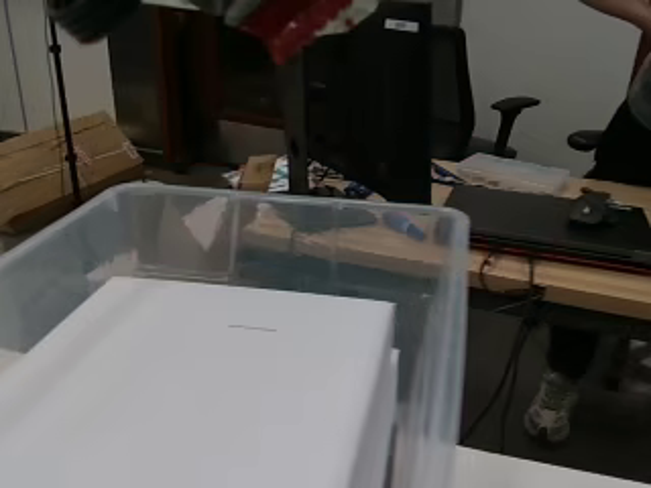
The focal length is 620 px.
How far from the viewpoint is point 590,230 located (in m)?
1.041

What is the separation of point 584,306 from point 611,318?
0.144 feet

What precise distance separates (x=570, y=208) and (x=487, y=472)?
73.2 cm

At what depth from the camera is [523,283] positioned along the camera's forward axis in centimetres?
95.4

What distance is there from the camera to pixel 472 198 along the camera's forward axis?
114.6cm

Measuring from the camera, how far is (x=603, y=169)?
142.9 centimetres

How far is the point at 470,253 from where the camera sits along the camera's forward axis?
102.3 cm

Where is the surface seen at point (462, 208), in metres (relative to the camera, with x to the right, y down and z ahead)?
(0.240, -0.064, 1.102)

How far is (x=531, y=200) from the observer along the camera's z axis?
45.10 inches

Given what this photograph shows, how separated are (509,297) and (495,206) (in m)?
0.212

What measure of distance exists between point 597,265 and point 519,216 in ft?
0.498

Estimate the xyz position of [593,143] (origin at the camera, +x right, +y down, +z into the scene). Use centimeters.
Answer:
(78.5, -29.9, 184.7)

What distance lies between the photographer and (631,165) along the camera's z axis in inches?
53.23

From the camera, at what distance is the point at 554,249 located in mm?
1001

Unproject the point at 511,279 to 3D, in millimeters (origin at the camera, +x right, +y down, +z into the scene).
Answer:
(283, 55, 956)

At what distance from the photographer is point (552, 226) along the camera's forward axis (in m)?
1.044
